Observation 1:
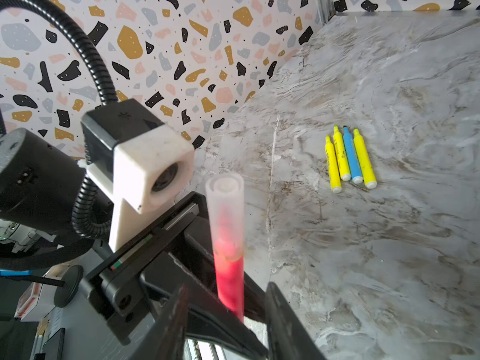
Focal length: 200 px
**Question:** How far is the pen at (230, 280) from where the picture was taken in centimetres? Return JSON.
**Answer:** {"answer_cm": 10.1}

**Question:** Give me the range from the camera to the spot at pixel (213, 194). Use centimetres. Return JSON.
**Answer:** {"answer_cm": 8.0}

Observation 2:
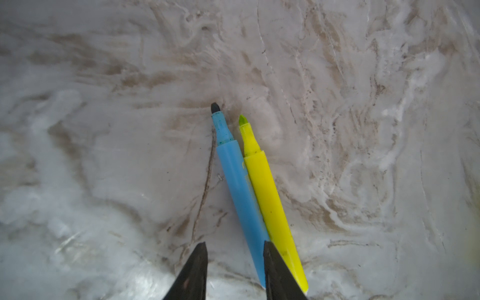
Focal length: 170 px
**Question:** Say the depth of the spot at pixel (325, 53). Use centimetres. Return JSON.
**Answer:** {"answer_cm": 14.2}

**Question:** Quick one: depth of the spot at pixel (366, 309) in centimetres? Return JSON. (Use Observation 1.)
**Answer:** {"answer_cm": 27.0}

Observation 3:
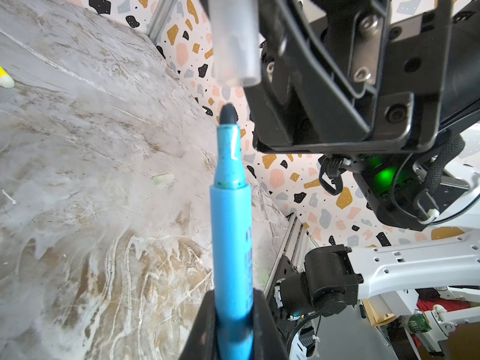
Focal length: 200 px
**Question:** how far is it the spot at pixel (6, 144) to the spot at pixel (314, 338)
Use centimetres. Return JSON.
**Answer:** {"answer_cm": 56.0}

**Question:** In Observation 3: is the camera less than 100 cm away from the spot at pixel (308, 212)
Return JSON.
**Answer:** {"answer": true}

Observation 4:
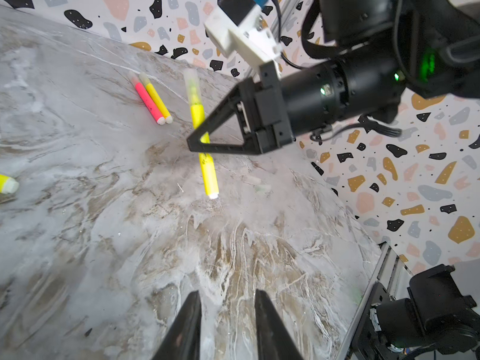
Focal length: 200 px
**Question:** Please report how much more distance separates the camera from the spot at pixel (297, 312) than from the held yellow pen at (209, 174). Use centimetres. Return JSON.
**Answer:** {"answer_cm": 6.7}

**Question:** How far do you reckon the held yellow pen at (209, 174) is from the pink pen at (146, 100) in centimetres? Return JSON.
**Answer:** {"answer_cm": 24.8}

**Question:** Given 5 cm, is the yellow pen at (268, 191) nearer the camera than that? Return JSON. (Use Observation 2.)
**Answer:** {"answer": false}

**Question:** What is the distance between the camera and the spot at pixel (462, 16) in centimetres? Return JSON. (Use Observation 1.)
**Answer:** {"answer_cm": 41.9}

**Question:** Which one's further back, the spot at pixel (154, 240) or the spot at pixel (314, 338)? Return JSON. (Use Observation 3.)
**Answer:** {"answer": "spot at pixel (314, 338)"}

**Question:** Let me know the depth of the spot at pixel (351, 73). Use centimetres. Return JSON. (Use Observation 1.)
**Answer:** {"answer_cm": 48.6}

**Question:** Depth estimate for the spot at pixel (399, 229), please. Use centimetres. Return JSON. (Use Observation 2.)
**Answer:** {"answer_cm": 15.5}

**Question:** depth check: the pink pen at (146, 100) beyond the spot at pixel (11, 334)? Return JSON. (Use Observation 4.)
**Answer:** {"answer": true}

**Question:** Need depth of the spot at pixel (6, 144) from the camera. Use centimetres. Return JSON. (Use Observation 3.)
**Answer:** {"answer_cm": 22.5}

